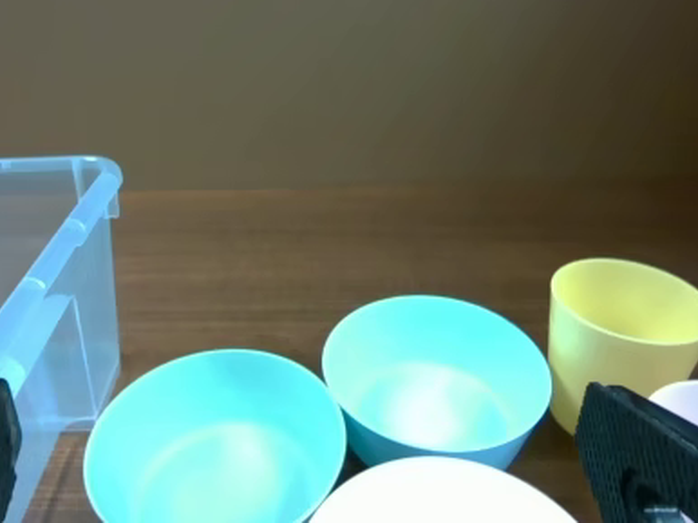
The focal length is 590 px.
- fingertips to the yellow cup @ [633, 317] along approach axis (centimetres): 20.7
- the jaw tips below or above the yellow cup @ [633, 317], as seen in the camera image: below
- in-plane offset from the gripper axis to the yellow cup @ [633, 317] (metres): 0.184 right, 0.133 down
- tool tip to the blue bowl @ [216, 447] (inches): 9.9
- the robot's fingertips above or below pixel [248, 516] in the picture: above
